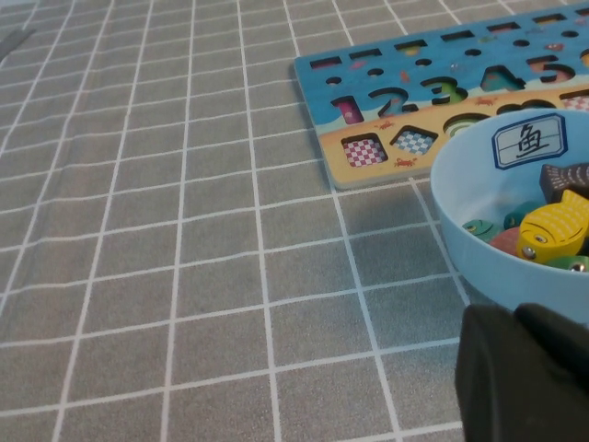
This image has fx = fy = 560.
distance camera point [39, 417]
25.6 cm
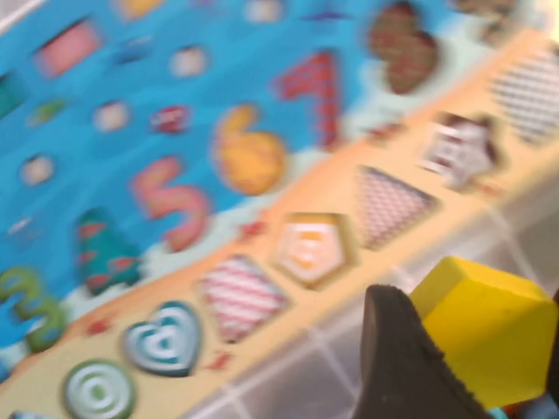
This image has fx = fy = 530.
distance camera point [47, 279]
24.4 cm
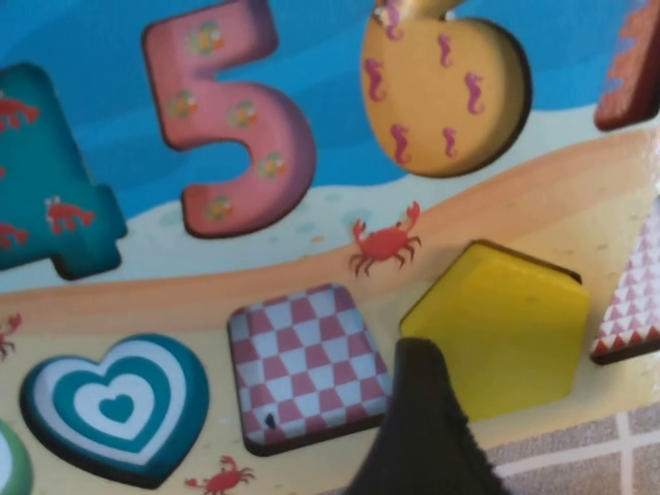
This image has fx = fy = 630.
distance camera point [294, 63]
11.4 cm
